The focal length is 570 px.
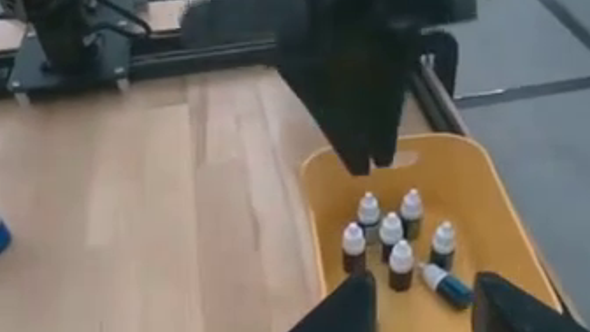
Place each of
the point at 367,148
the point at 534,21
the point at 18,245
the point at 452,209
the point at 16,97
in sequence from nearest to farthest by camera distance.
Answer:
the point at 367,148
the point at 452,209
the point at 18,245
the point at 16,97
the point at 534,21

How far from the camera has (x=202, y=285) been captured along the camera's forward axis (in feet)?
1.50

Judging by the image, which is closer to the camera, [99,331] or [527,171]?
[99,331]

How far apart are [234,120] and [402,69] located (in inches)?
12.80

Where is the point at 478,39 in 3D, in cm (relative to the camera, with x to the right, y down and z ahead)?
(76.5, -52.6, 233.8)

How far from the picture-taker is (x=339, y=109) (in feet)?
1.00

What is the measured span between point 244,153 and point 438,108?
0.21 metres

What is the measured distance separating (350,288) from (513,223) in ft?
1.03

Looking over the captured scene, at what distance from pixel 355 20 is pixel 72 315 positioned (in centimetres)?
31.7

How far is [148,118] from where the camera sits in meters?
0.63

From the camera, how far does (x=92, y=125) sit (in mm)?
630

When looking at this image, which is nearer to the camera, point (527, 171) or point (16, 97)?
point (16, 97)

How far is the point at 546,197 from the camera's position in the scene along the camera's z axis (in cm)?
162.3

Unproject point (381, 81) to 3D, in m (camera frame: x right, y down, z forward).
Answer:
(0.048, -0.045, 0.310)

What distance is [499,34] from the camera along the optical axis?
2.37 m

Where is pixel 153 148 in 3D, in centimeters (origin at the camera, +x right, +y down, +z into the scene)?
(-13.9, -1.6, 59.4)

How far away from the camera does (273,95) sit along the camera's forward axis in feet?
2.12

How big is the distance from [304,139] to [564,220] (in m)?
1.24

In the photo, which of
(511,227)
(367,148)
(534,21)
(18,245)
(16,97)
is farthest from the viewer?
(534,21)

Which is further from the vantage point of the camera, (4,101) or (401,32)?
(4,101)

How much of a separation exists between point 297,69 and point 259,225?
0.22 m

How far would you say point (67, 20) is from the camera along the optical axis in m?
0.64

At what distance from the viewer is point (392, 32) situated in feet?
0.99
